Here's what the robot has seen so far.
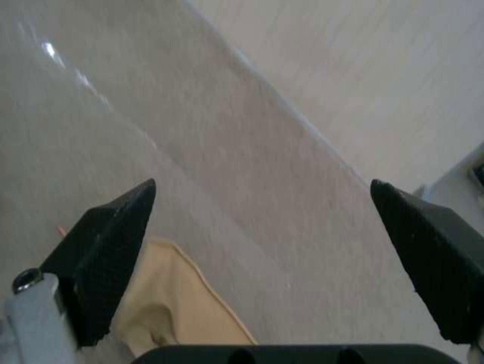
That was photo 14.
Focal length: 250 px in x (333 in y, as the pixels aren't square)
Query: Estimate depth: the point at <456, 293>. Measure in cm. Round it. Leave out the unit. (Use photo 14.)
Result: 7
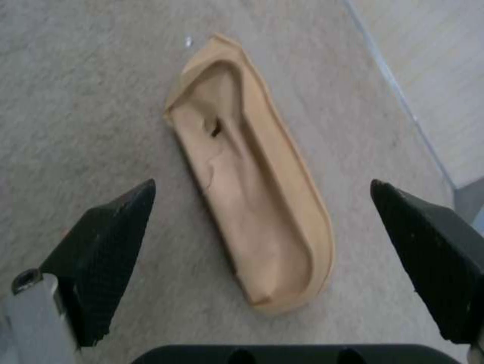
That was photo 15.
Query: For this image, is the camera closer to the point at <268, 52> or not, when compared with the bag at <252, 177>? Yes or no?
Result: No
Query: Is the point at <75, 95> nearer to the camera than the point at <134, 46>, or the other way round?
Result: point at <75, 95>
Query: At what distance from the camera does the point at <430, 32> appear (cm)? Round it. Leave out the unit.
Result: 59
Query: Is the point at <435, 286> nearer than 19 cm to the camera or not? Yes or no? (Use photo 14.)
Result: Yes
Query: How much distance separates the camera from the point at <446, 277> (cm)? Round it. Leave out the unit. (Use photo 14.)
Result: 8
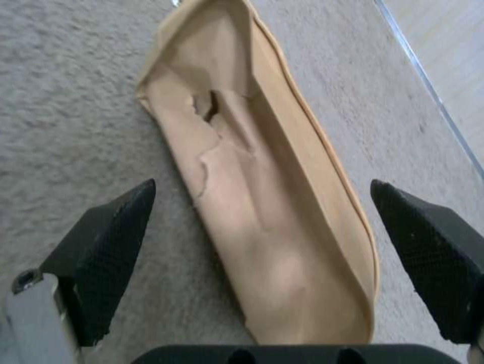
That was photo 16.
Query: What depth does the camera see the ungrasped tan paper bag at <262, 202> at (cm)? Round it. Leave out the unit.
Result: 13
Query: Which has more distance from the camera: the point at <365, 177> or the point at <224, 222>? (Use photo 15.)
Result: point at <365, 177>
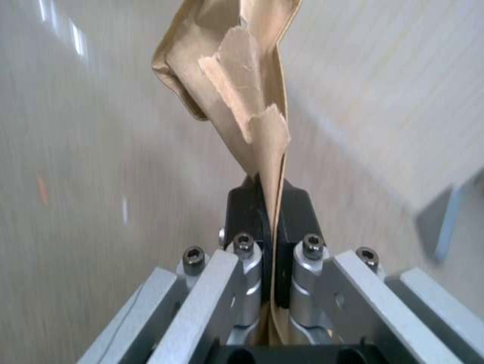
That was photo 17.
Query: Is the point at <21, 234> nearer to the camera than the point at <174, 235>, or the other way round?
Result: point at <21, 234>
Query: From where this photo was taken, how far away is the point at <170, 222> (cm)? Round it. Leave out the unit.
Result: 35
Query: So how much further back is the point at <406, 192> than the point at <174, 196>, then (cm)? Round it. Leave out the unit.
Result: 31
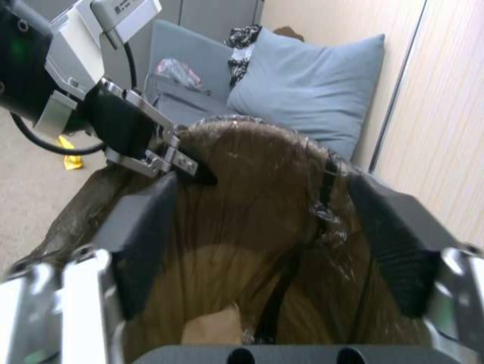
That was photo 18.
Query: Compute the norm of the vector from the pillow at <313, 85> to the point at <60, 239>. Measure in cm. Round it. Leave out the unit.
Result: 101
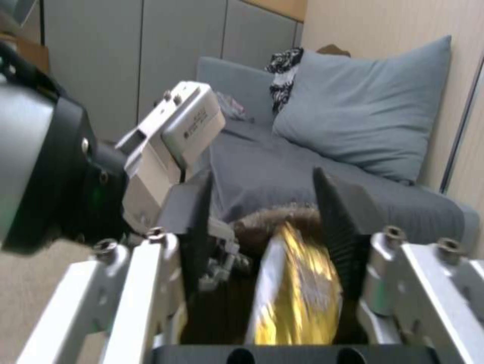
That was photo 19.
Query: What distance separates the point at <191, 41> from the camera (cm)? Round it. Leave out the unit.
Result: 163
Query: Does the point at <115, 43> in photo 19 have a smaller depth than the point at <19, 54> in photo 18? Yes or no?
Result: No
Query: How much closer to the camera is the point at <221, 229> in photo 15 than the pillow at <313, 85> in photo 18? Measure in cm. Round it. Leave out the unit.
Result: 83
